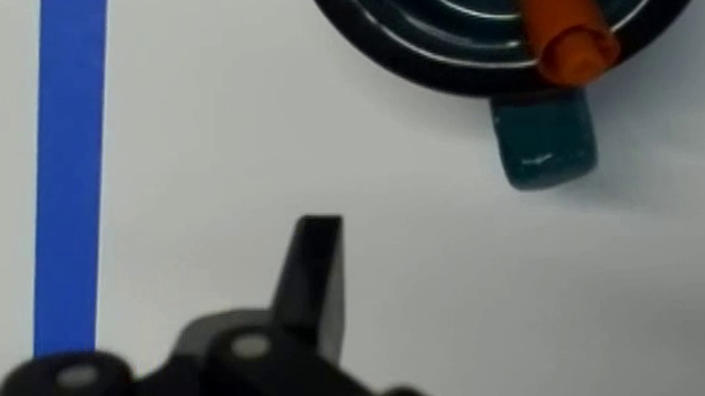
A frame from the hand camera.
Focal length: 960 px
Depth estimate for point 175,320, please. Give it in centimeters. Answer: Looking through the camera, point 175,320 is about 35.4 cm away.
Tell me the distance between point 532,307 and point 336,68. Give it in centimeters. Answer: The distance of point 532,307 from point 336,68 is about 10.5 cm.
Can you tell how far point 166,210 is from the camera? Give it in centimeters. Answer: From where the picture was taken, point 166,210 is about 34.3 cm away.
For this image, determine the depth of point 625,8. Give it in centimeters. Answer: Judging by eye, point 625,8 is 22.3 cm from the camera.
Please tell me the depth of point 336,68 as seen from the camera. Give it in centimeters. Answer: From the viewpoint of this photo, point 336,68 is 32.0 cm away.
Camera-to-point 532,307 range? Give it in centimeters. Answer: The estimated depth of point 532,307 from the camera is 33.0 cm.
